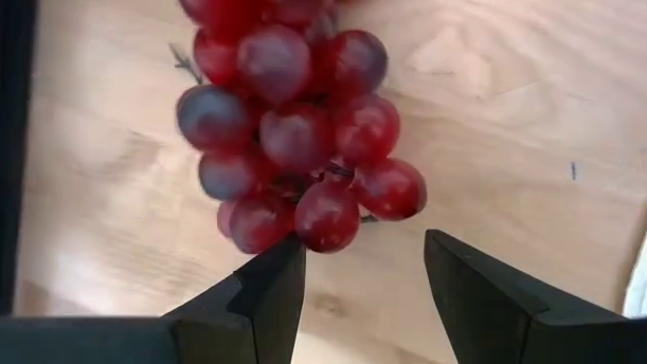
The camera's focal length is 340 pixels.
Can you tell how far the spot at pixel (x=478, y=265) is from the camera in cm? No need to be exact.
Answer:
8
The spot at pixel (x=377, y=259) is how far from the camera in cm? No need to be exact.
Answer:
13
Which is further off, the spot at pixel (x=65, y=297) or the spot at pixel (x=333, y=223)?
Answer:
spot at pixel (x=65, y=297)
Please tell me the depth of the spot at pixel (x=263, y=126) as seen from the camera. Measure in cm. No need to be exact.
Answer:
9
